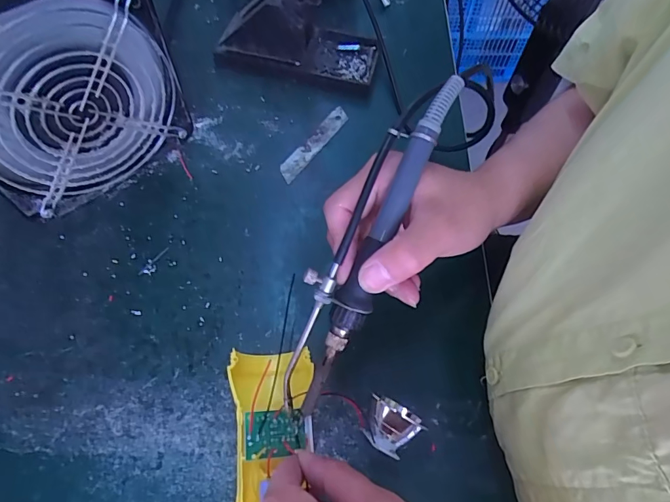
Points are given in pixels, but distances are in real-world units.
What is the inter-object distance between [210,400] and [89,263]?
142mm

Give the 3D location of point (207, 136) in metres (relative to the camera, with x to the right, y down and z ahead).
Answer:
(-0.116, -0.104, 0.388)

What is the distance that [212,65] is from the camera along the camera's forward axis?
0.424m

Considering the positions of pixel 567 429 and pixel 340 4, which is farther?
pixel 340 4

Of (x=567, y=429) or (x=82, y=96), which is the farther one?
(x=82, y=96)

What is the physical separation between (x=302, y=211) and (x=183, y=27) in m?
0.265

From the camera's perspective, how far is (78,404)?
0.272m

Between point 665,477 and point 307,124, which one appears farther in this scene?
point 307,124

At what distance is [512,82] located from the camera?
690mm

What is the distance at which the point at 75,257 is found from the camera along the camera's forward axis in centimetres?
32.1

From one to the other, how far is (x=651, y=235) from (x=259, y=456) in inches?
8.72

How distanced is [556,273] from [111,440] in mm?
278

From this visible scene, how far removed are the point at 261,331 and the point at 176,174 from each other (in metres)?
0.161

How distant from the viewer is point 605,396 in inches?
7.21

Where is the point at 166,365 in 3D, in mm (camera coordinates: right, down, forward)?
(-114, 77, 287)

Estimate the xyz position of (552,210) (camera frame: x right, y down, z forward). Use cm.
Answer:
(11.9, -2.2, 23.4)

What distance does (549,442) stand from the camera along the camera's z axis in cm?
20.5

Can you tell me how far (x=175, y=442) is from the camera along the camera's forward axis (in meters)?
0.265

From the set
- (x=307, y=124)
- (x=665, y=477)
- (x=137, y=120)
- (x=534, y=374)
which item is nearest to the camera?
(x=665, y=477)

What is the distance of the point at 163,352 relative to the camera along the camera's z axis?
29.2 centimetres

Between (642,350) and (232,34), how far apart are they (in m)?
0.405

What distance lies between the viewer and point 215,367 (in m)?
0.288

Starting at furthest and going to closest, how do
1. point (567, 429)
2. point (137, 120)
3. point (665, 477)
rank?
point (137, 120), point (567, 429), point (665, 477)
